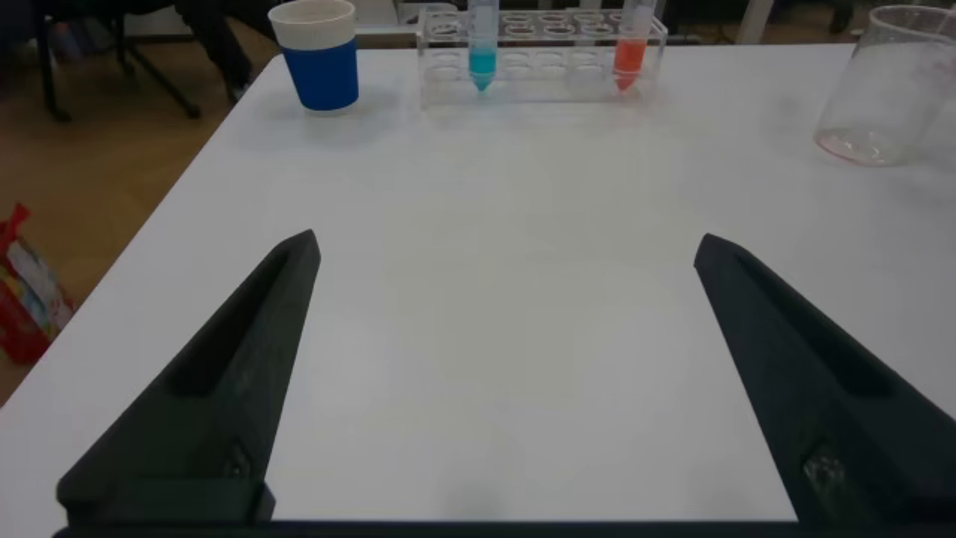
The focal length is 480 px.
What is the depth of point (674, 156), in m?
0.43
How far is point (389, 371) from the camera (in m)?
0.27
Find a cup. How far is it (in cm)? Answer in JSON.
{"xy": [314, 23], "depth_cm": 41.8}
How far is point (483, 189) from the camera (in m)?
0.39
